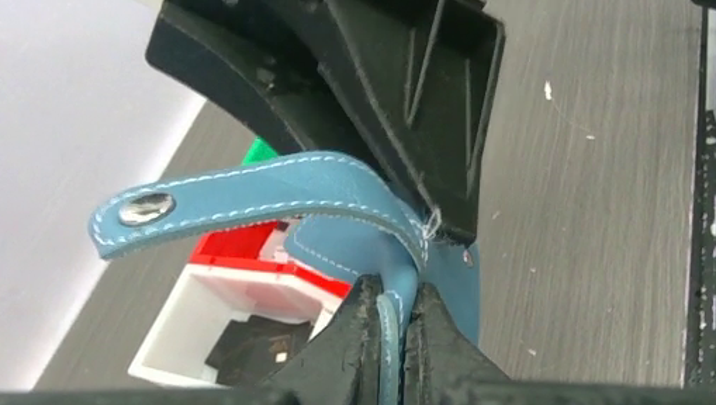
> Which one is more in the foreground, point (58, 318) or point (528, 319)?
point (528, 319)
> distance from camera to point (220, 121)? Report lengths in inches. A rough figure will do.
approximately 37 in
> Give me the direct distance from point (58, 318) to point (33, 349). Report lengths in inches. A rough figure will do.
approximately 2 in
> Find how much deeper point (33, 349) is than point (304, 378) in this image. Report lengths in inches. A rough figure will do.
approximately 27 in
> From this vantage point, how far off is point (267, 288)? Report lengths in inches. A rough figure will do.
approximately 23 in
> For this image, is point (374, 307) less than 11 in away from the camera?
yes
